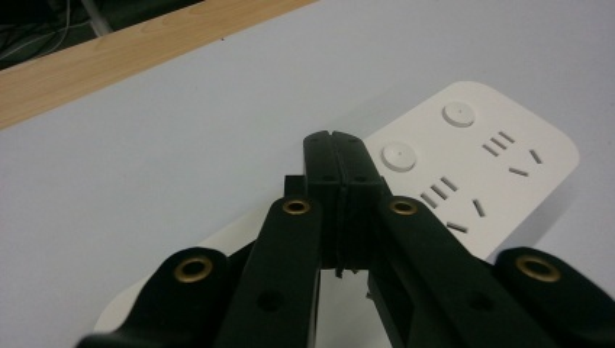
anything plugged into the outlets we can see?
No, they're empty.

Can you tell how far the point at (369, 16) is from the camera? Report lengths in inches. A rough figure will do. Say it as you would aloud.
Ten inches

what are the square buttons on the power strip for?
The visible buttons are round, not square, and they look like switches for the outlets.

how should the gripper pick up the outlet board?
Grip it by its side edges and keep the fingertips out of the socket slots.

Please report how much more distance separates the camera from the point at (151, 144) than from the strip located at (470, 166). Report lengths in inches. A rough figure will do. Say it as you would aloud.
Two inches

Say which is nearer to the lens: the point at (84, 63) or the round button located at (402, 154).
The round button located at (402, 154)

